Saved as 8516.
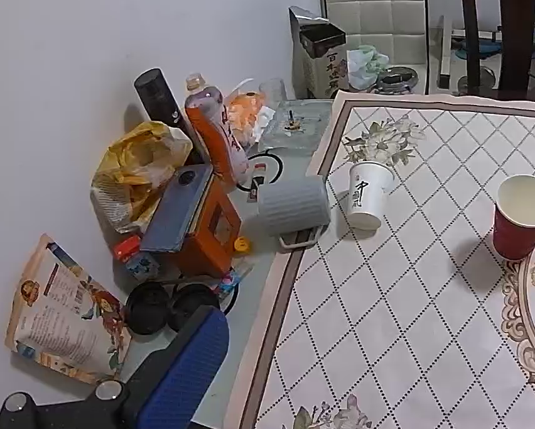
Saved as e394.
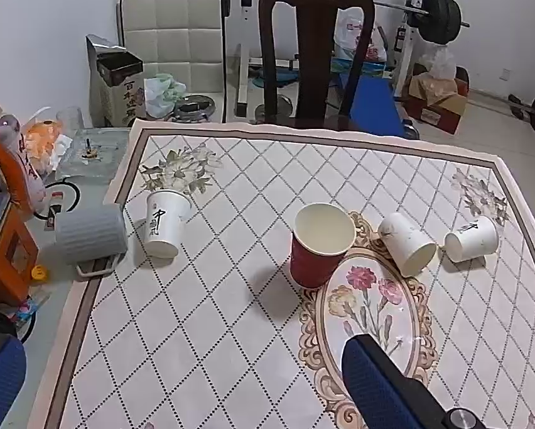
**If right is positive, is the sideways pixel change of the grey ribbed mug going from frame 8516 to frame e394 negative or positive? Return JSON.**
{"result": "negative"}

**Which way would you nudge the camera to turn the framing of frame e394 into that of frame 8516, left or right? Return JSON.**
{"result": "left"}

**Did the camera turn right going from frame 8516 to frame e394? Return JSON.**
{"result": "yes"}

